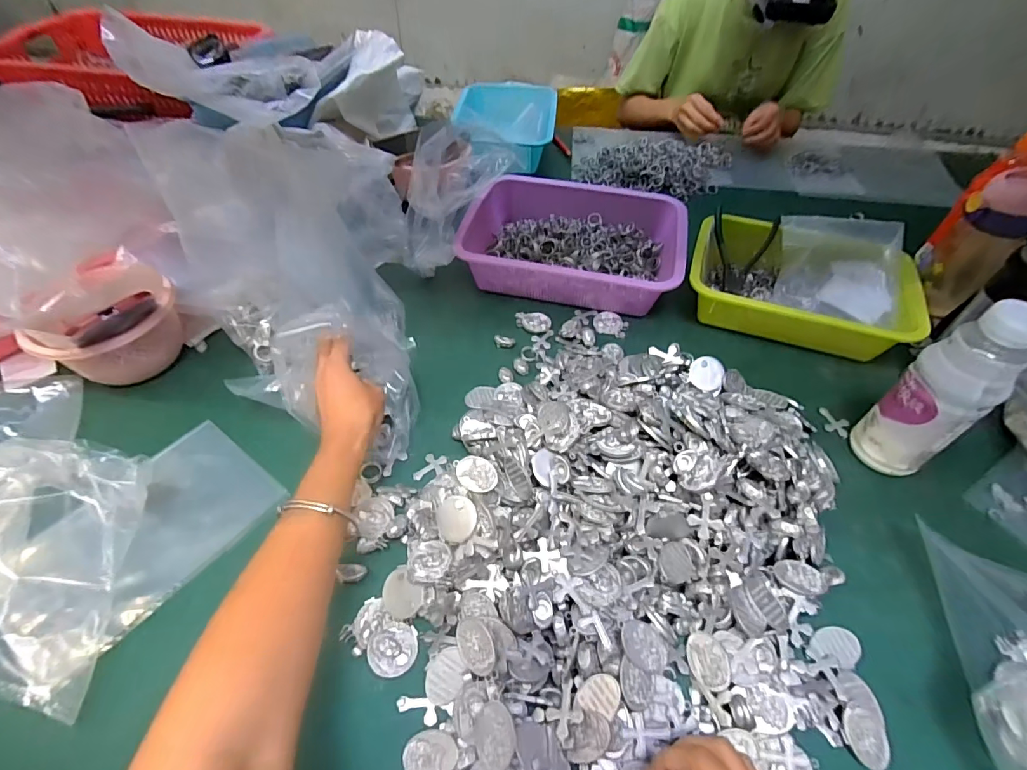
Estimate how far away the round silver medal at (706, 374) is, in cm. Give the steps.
Edge pixels: (687, 374), (725, 374)
Actual size ≈ 4.2 cm
Size in pixels = 725 − 687 = 38 px
Focal length ≈ 480 px
Distance = focal length × actual size / size in pixels = 480 × 4.2 / 38 = 53.1 cm
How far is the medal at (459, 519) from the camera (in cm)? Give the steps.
Edge pixels: (456, 494), (456, 544)
Actual size ≈ 4.4 cm
Size in pixels = 544 − 494 = 50 px
Distance = focal length × actual size / size in pixels = 480 × 4.4 / 50 = 42.2 cm
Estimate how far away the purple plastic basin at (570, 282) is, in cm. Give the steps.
Edge pixels: (459, 225), (687, 262)
Actual size ≈ 34.0 cm
Size in pixels = √((687 − 459)² + (262 − 225)²) = 231 px
Distance = focal length × actual size / size in pixels = 480 × 34.0 / 231 = 70.6 cm
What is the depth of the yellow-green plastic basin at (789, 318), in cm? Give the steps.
Edge pixels: (689, 271), (929, 319)
Actual size ≈ 32.6 cm
Size in pixels = √((929 − 689)² + (319 − 271)²) = 245 px
Distance = focal length × actual size / size in pixels = 480 × 32.6 / 245 = 63.9 cm
